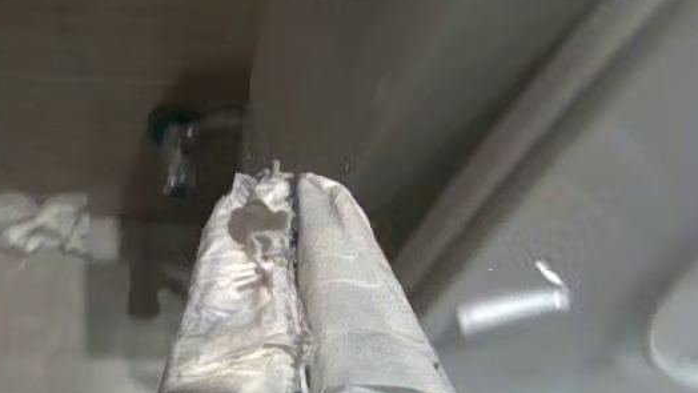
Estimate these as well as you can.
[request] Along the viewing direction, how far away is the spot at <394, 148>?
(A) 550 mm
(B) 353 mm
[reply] B
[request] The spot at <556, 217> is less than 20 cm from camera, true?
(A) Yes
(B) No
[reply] B
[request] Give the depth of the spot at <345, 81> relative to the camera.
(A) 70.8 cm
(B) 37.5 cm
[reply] B
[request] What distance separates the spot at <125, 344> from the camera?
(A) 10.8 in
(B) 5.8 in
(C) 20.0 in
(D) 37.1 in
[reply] D
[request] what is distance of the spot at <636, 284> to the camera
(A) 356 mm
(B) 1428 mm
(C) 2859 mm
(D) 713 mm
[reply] A
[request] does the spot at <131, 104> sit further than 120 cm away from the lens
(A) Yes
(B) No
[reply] B
